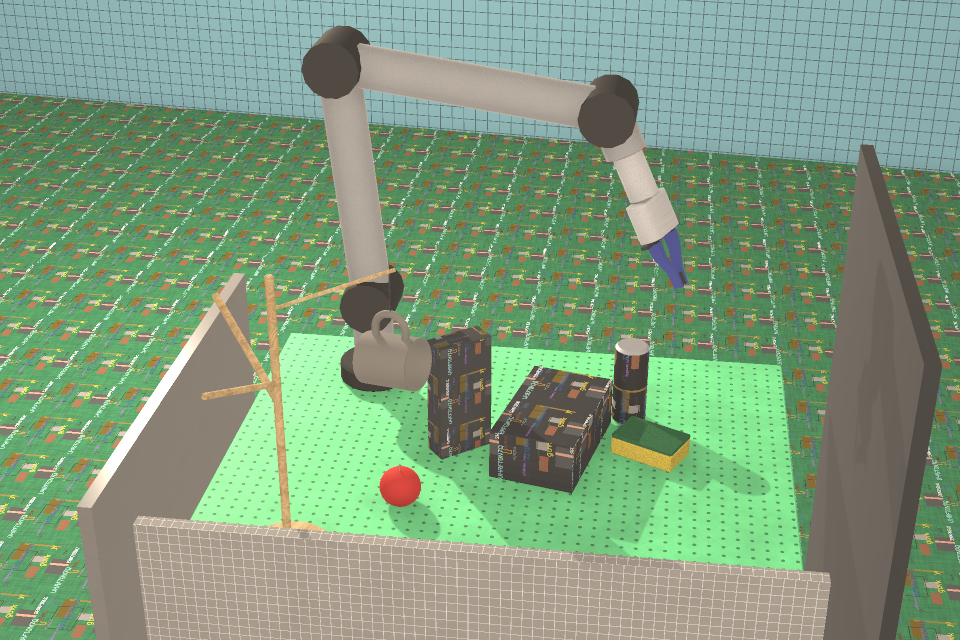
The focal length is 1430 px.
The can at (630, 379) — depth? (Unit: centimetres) Approx. 222 cm.
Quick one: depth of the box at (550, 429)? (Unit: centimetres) Approx. 210 cm.
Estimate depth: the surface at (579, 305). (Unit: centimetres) Approx. 403 cm.
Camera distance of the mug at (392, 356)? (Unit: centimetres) Approx. 179 cm.
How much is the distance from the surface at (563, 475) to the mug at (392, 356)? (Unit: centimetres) Approx. 42 cm.
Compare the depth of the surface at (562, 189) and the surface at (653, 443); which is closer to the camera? The surface at (653, 443).
